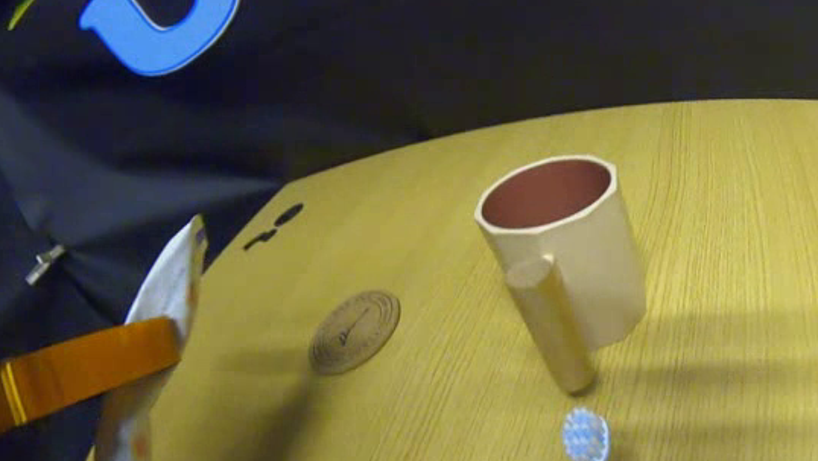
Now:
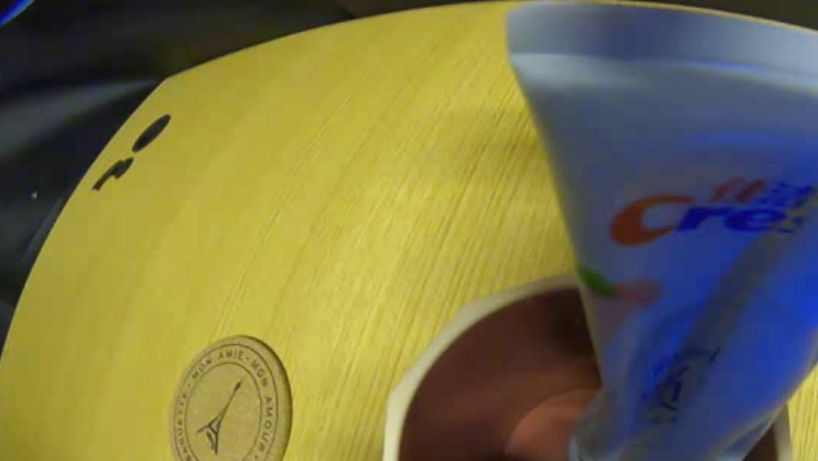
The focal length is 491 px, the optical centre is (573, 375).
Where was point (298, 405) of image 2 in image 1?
[406, 312]
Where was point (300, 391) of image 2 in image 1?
[407, 306]
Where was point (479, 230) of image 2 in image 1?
hidden
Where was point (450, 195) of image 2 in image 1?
hidden
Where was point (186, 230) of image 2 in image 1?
[330, 254]
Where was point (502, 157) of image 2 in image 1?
hidden
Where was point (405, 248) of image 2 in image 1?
[474, 237]
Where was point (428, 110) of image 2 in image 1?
[485, 181]
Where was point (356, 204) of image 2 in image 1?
[446, 225]
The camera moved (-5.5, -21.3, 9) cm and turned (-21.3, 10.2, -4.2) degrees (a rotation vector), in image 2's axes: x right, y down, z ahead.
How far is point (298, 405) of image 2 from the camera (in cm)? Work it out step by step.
In image 1: (406, 312)
Lens distortion: too large to triangulate
Estimated depth ≈ 20.6 cm
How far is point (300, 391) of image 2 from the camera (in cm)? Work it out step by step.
In image 1: (407, 306)
Lens distortion: too large to triangulate
Estimated depth ≈ 20.8 cm
